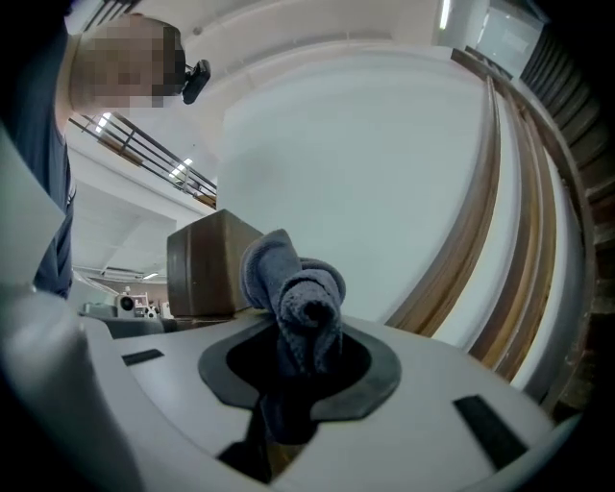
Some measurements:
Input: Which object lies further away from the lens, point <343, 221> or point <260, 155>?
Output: point <260, 155>
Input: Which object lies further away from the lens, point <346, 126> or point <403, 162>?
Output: point <346, 126>
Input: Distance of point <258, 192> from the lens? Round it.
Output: 0.37 m
